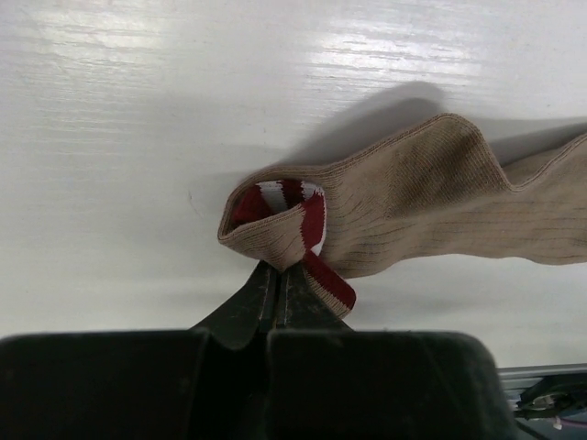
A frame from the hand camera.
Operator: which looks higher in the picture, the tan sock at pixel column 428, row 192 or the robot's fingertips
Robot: the tan sock at pixel column 428, row 192
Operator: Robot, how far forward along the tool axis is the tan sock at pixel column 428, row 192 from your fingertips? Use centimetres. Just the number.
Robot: 1.7
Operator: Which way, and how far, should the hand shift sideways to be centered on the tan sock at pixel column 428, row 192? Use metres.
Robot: 0.058 to the right
